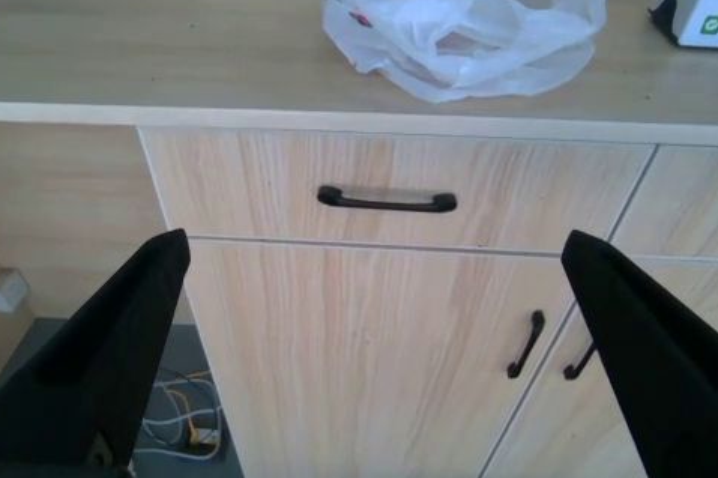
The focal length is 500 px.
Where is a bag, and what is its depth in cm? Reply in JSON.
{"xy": [479, 39], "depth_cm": 38.7}
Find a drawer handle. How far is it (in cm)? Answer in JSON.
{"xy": [442, 203], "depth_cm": 45.8}
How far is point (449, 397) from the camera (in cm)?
71.4
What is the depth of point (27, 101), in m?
0.420
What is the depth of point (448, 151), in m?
0.431
